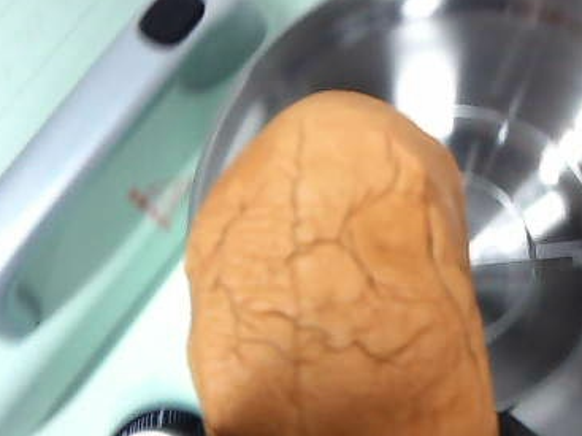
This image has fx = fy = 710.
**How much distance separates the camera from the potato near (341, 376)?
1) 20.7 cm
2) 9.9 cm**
2

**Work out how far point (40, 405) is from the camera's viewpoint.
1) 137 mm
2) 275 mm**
2

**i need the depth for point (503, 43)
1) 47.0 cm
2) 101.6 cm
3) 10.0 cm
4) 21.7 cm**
4

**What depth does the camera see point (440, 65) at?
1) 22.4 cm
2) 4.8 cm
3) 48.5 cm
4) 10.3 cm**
1

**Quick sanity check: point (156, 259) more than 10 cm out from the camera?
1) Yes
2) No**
1

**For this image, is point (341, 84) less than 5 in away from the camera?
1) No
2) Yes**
1

